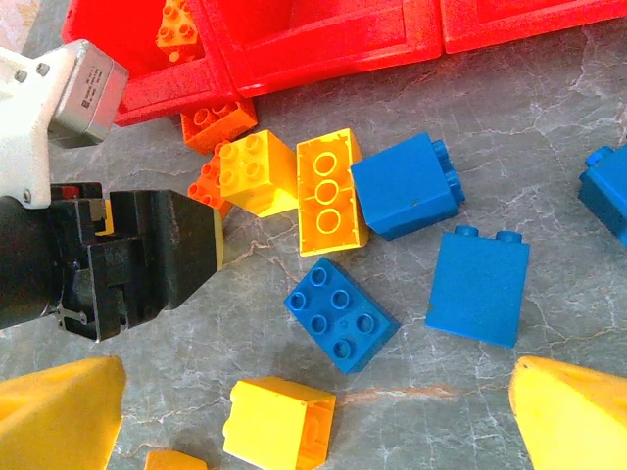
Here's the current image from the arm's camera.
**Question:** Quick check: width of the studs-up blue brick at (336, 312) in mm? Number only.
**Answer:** 32

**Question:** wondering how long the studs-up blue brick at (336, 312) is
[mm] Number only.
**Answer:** 49

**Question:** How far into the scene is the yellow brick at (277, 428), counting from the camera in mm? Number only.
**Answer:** 165

